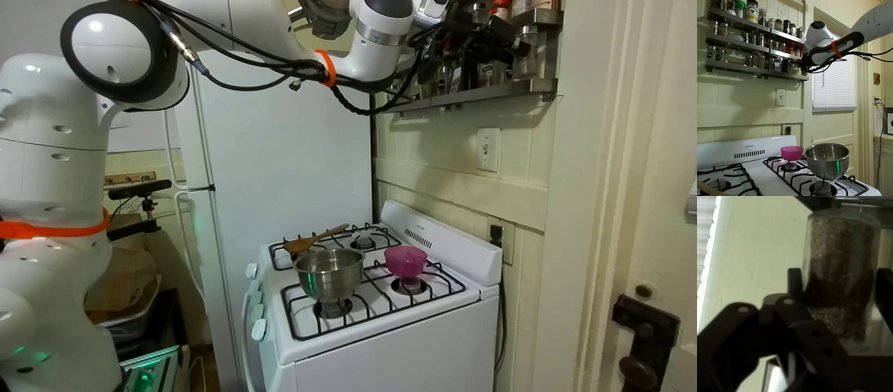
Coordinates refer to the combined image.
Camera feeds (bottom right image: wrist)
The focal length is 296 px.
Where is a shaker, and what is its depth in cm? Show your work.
Position in the image: (840, 250)
Opposite edges: (801, 269), (874, 278)
Apparent size = sqrt((874 - 801)**2 + (278 - 269)**2) = 74 px
Real size ~ 3.8 cm
Distance = focal length * real size / apparent size = 296 * 3.8 / 74 = 15.2 cm
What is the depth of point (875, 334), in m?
0.23
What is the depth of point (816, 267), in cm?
15.5
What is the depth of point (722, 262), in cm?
27.3
